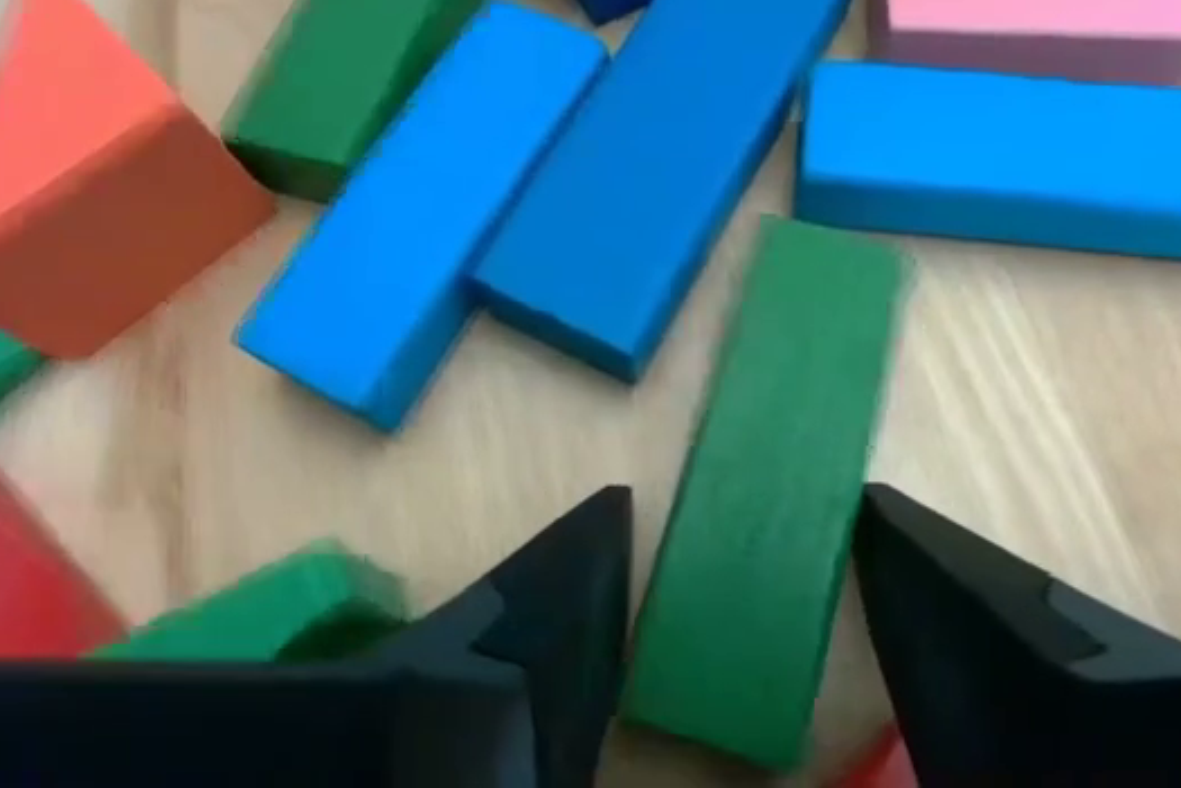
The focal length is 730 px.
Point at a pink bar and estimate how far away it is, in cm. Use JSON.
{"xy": [1098, 12], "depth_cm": 12.5}
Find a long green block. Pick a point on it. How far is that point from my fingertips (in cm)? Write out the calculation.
Where the fingertips would meet: at (749, 510), depth ~ 10.9 cm
Long green block: at (772, 473), depth ~ 10.3 cm
Ahead = object depth - fingertip depth = 10.3 - 10.9 = -0.6 cm
Right of the fingertips ~ 0.3 cm
Down from the fingertips ~ -0.6 cm
Straight-line distance = sqrt(ahead**2 + right**2 + down**2) = sqrt((-0.6)**2 + 0.3**2 + (-0.6)**2) = 0.9 cm
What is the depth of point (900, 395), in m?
0.120
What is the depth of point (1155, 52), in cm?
12.8
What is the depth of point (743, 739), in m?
0.092
